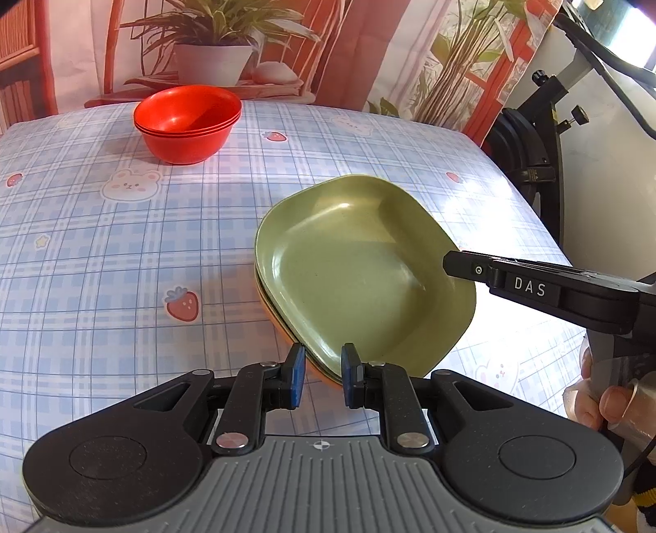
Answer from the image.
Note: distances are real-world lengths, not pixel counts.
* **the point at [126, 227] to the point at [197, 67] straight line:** 39.1 centimetres.
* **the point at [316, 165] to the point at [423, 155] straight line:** 20.4 centimetres.
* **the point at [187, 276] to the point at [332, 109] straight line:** 39.2 centimetres.
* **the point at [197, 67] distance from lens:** 43.0 centimetres.
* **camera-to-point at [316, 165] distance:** 35.3 centimetres.
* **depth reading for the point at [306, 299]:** 19.0 centimetres.
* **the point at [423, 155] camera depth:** 44.7 centimetres.
